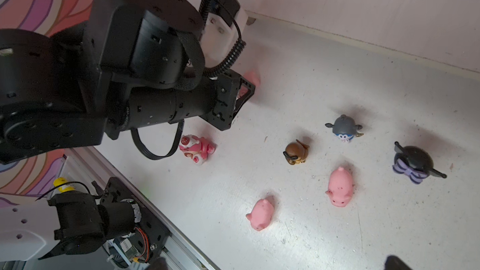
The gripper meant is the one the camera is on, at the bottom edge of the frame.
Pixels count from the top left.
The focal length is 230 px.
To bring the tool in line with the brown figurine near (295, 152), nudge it right.
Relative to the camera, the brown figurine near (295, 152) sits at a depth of 310 millimetres.
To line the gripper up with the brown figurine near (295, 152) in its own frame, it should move 27 millimetres to the right and 65 millimetres down.
